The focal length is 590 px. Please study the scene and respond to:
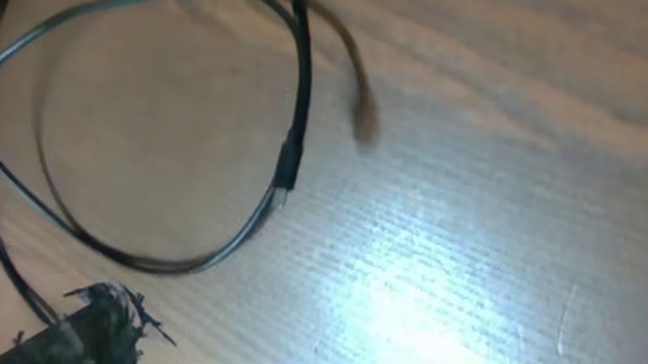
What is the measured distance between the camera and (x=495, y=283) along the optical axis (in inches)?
10.08

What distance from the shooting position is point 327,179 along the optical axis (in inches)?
11.33

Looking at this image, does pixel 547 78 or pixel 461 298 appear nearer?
pixel 547 78

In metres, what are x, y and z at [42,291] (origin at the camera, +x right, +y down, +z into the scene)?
(-0.180, 0.069, 0.405)

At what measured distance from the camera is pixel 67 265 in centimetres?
39.0

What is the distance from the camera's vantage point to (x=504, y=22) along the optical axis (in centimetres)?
23.4

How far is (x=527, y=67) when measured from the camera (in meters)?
0.23

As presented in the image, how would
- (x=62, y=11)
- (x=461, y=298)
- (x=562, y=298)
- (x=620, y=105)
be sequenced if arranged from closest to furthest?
(x=620, y=105), (x=562, y=298), (x=461, y=298), (x=62, y=11)

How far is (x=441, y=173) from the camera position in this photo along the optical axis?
25.9cm

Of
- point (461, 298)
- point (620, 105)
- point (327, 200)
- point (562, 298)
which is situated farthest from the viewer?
point (327, 200)

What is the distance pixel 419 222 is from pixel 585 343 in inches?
3.42

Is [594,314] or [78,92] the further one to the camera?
[78,92]

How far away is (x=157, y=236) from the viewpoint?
0.35 meters

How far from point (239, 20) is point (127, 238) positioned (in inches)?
5.87

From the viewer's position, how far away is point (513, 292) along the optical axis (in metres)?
0.25

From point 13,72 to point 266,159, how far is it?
0.19 meters

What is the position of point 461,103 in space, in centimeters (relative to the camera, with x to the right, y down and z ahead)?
(6.0, -3.4, 24.9)

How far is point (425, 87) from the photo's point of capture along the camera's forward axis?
0.26m

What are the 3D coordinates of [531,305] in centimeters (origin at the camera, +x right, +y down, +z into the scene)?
(9.0, 5.3, 25.0)

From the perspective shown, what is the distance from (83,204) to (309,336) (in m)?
0.17

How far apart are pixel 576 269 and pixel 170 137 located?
0.22 metres

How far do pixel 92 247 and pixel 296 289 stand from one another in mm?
143

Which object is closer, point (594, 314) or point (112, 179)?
point (594, 314)
